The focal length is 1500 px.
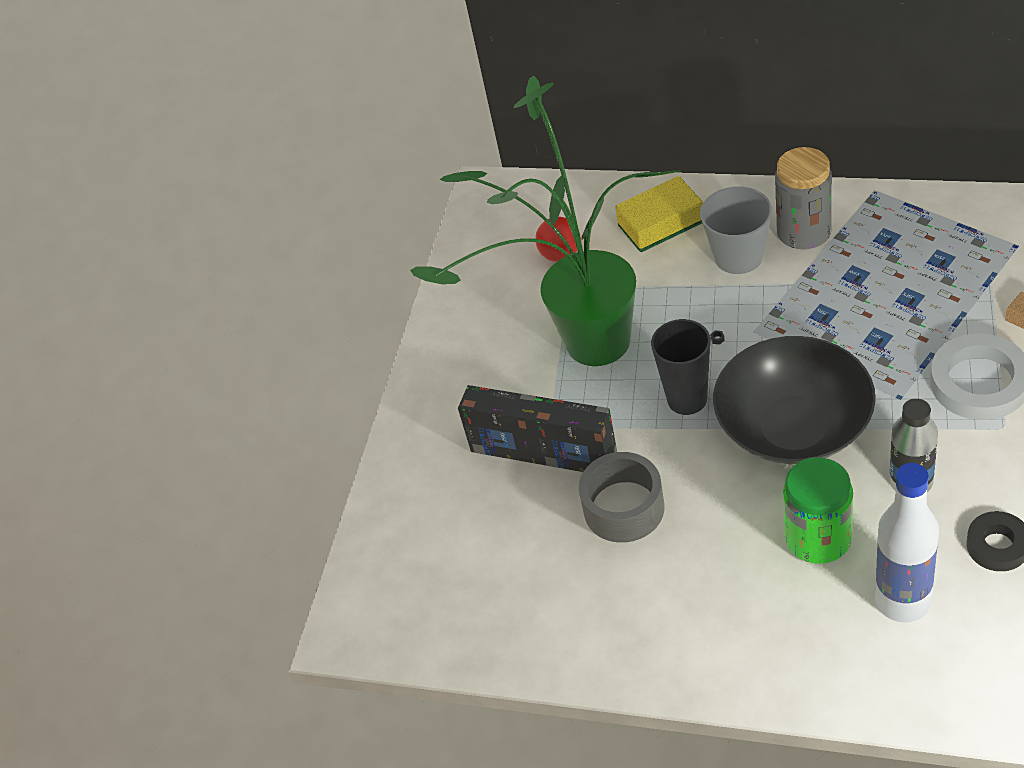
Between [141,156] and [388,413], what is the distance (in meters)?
2.06

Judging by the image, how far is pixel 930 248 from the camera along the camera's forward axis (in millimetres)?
1948

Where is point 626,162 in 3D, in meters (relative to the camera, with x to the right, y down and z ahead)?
(0.183, -0.353, 2.390)

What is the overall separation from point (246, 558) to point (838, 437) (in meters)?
1.48

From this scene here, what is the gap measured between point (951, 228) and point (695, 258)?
33.5cm

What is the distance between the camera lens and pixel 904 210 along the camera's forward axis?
199.8cm

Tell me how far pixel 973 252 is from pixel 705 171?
0.55 metres

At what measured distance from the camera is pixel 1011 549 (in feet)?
5.35

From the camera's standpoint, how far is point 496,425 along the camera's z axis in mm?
1792

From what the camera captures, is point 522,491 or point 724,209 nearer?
point 522,491

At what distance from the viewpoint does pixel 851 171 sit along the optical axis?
2303 millimetres

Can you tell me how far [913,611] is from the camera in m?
1.60

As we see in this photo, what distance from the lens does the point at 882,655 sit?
1596 millimetres

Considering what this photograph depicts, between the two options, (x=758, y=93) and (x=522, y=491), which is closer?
(x=522, y=491)

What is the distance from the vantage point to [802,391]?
182.8 cm

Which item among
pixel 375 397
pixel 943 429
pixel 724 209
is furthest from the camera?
pixel 375 397

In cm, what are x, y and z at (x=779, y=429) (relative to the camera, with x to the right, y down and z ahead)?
(32.1, 5.5, 179.9)
